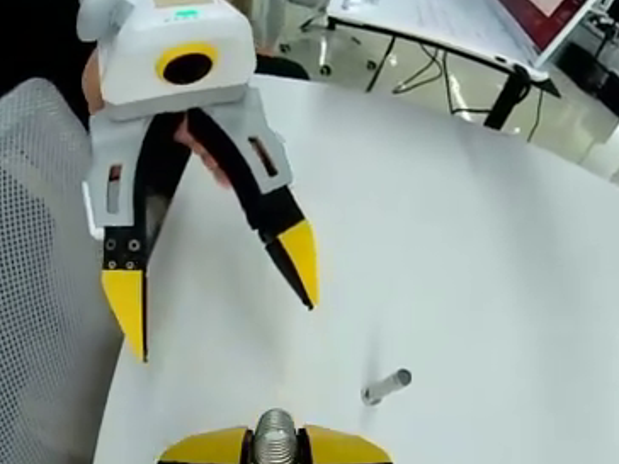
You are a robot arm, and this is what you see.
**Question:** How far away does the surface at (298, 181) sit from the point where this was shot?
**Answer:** The surface at (298, 181) sits about 361 millimeters away.

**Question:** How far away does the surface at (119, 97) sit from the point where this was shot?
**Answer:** The surface at (119, 97) sits about 141 millimeters away.

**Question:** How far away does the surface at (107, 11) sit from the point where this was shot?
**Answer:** The surface at (107, 11) sits about 118 millimeters away.

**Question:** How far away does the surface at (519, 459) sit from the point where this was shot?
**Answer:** The surface at (519, 459) sits about 226 millimeters away.

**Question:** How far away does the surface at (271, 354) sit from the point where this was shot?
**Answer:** The surface at (271, 354) sits about 252 millimeters away.

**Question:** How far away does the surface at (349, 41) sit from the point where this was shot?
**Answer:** The surface at (349, 41) sits about 2227 millimeters away.

